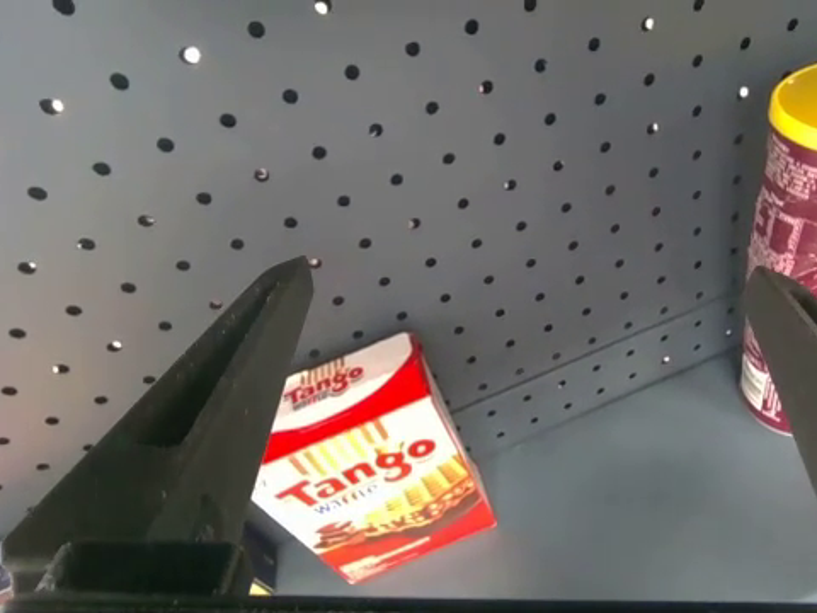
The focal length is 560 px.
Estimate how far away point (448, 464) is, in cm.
29.5
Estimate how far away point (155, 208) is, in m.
0.226
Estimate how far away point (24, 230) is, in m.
0.215
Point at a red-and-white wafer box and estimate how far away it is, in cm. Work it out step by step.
Location: (368, 479)
Opposite edges: (260, 505), (452, 426)
Span in the image = √((452 - 260)² + (505 - 426)²) = 208 px
True span ≈ 10.0 cm
Depth = focal length · true span / span in the image = 560 · 10.0 / 208 = 26.9 cm
